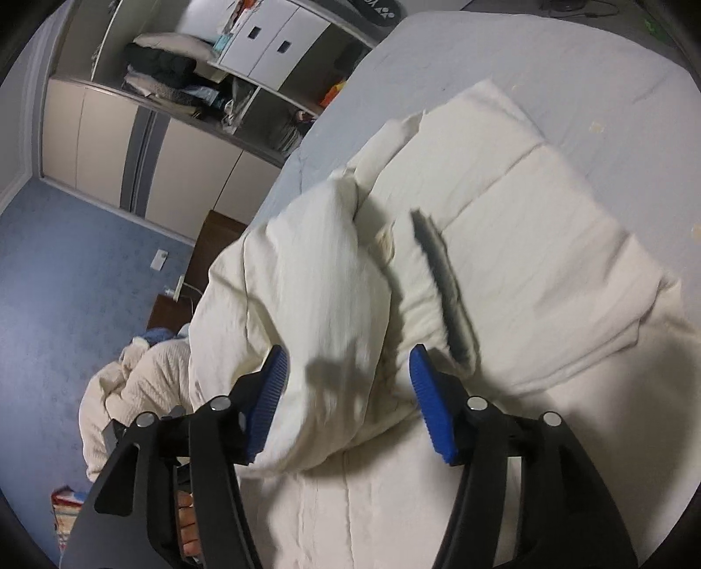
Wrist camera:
depth check: the point at column 183, row 177 vs the point at column 362, row 65, which is farther
The point at column 183, row 177
For this photo, is the point at column 525, row 423 or the point at column 518, row 398 closer to the camera?
The point at column 525, row 423
How far is the point at column 183, row 177 located from the point at column 525, row 423? Answer in centimeters.
189.2 cm
Distance between the point at column 362, row 65 and the point at column 272, row 198 please
Answer in centimeters.
53.9 cm
Depth reading at the point at column 272, row 198? Answer in centimeters.
87.9 cm
In this picture, how far from the camera is the point at column 171, row 153? Answer in centimeters.
124.6 cm
Estimate the distance that separates the point at column 171, row 153 and the point at column 518, row 398. Answer in centimeters.
185.7 cm
